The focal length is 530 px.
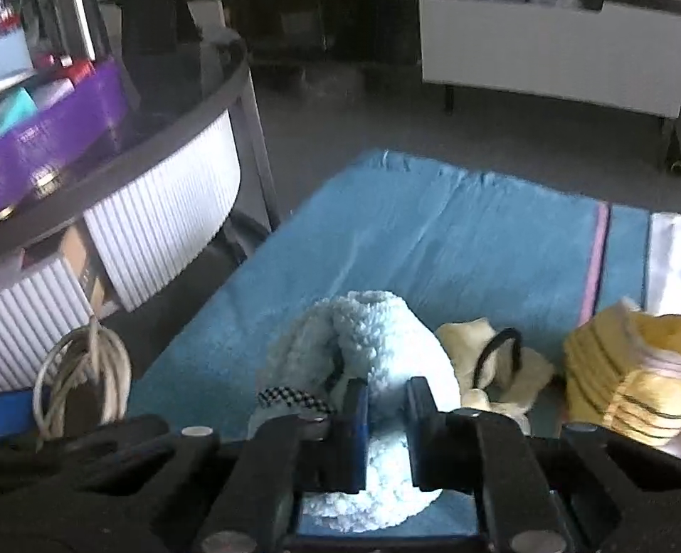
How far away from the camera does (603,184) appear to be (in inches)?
41.34

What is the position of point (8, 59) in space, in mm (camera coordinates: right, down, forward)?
(-439, -275, 545)

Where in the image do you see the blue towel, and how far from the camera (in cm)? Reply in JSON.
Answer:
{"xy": [451, 220], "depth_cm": 38.1}

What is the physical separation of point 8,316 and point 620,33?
107.1 centimetres

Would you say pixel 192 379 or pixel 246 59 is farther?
pixel 246 59

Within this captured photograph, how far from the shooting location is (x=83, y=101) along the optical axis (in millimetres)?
418

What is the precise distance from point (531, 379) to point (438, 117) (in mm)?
1215

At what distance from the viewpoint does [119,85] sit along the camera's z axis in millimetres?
464

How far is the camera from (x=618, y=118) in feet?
4.05

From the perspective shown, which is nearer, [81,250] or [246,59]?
[81,250]

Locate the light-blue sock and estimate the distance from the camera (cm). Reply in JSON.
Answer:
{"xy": [373, 342], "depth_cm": 13.5}

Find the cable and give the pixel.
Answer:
[83,378]

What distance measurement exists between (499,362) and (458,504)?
0.223ft

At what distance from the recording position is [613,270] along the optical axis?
12.63 inches

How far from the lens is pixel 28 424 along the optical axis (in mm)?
179

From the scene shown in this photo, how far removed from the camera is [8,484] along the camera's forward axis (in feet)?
0.33

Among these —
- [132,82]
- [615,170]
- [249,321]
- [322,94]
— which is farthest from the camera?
[322,94]

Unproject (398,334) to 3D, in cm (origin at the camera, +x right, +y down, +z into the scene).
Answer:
(1.5, 1.5, 13.6)

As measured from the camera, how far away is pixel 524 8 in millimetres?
901

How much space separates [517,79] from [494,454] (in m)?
1.09

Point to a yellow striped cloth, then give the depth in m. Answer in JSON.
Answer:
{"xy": [629, 371], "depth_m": 0.197}
